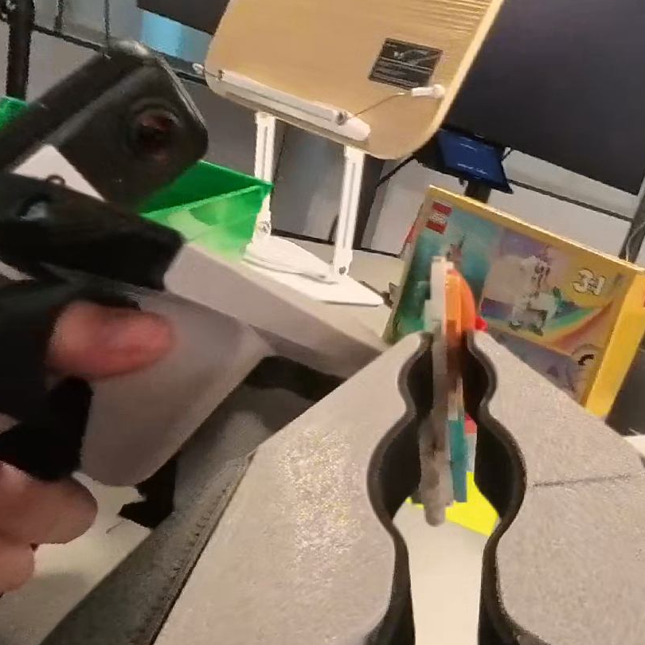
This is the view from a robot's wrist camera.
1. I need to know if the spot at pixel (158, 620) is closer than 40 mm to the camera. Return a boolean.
false
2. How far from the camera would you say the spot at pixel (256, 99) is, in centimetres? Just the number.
70.2
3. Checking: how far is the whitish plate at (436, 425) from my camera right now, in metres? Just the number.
0.137
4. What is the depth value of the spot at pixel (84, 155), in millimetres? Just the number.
248
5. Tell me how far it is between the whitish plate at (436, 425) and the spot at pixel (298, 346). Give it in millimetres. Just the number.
38
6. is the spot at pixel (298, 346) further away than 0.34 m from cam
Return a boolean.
false
